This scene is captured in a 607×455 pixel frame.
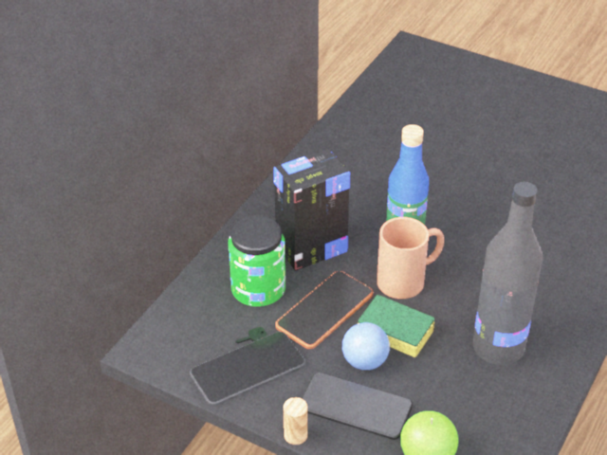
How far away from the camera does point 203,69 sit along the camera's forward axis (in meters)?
2.030

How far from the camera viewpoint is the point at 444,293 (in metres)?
1.750

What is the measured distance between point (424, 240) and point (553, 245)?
24.3 centimetres

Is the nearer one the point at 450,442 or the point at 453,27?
the point at 450,442

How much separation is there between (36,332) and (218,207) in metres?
0.548

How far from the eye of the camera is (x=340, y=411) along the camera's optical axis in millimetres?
1573

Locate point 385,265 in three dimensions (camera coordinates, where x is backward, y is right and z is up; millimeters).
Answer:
(-1712, 123, -57)

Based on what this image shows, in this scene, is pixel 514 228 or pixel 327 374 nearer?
pixel 514 228

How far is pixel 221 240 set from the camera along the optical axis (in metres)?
1.838

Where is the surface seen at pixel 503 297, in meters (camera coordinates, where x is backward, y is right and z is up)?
(-1.553, 0.271, -0.095)

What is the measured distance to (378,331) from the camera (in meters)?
1.610

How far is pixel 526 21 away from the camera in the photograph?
380.6 centimetres

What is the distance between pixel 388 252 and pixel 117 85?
507mm

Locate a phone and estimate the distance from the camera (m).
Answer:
(323, 309), 1.714 m

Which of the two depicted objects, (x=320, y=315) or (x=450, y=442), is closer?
(x=450, y=442)

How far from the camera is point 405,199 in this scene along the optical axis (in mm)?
1722

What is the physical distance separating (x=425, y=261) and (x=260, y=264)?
0.252 metres

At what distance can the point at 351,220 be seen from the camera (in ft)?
6.142
